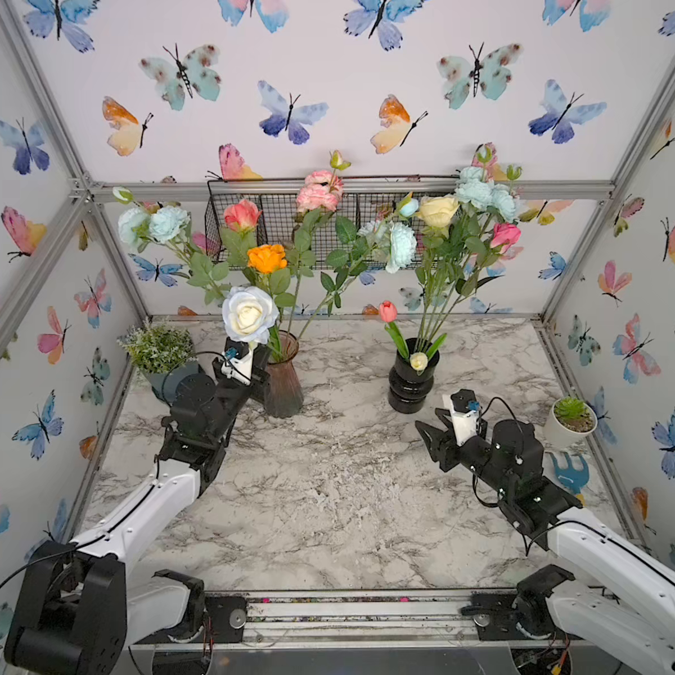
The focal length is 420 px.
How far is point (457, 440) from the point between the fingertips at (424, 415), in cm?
10.7
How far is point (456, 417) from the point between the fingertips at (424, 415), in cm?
11.3
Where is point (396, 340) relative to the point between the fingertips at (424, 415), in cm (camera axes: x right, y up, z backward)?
-3.8, 14.8, -8.9
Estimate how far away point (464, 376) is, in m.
1.100
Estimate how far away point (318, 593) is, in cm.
78.7
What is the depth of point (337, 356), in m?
1.146
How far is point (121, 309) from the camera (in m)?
1.149
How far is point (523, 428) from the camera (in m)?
0.627
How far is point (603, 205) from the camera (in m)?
0.971
